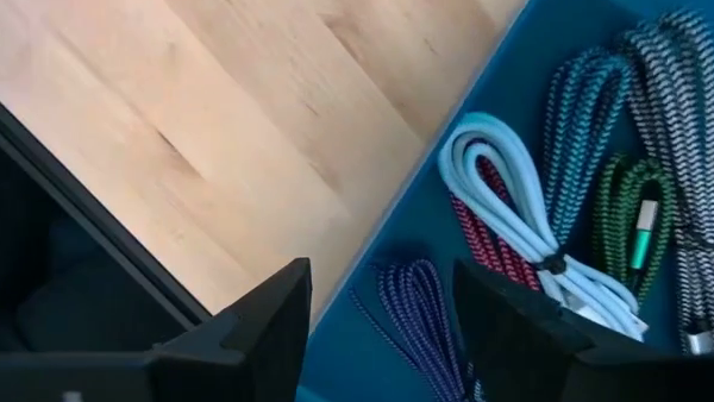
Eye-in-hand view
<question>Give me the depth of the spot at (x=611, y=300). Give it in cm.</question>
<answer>~14.3 centimeters</answer>
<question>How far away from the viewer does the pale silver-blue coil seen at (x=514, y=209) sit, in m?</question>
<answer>~0.147 meters</answer>
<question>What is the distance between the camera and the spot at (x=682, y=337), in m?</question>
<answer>~0.160 meters</answer>
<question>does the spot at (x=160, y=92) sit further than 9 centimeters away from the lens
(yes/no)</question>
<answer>Yes</answer>
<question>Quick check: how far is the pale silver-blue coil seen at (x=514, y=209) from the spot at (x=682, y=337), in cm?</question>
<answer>~9.3 centimeters</answer>
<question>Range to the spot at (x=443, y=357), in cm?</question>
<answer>~19.6 centimeters</answer>
